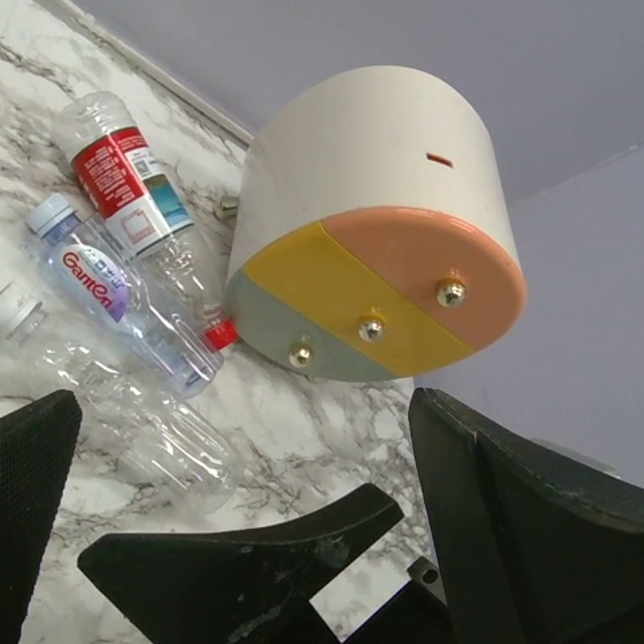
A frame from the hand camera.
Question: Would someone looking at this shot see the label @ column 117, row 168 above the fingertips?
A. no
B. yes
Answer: B. yes

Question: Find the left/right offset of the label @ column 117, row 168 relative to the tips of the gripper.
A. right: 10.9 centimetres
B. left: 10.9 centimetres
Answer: B. left: 10.9 centimetres

